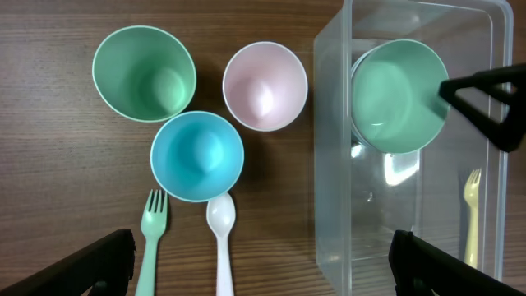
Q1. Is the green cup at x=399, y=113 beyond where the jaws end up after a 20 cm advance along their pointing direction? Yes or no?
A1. yes

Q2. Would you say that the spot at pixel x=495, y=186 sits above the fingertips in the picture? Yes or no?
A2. Yes.

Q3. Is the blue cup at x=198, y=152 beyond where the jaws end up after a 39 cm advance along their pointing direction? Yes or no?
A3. no

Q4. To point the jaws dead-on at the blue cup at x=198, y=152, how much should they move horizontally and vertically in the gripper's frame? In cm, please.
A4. The in-plane displacement from the gripper axis to the blue cup at x=198, y=152 amounts to 7.3 cm left and 6.4 cm down.

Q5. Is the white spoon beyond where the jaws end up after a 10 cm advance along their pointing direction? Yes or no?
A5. yes

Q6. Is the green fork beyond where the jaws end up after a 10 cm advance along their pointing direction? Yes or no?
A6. yes

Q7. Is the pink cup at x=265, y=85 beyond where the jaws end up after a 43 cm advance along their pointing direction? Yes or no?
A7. no

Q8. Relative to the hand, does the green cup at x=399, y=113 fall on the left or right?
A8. To center on the green cup at x=399, y=113, the arm must translate right.

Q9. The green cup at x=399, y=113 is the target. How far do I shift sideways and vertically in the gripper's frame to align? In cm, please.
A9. Aligning the claw with the green cup at x=399, y=113 in the gripper's own frame takes 16.9 cm right and 3.5 cm down.

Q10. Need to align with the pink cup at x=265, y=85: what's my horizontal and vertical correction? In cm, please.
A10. Aligning the claw with the pink cup at x=265, y=85 in the gripper's frame takes 0.3 cm right and 0.2 cm up.

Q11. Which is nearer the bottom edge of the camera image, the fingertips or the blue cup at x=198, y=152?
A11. The fingertips are nearer the bottom of the camera image than the blue cup at x=198, y=152.

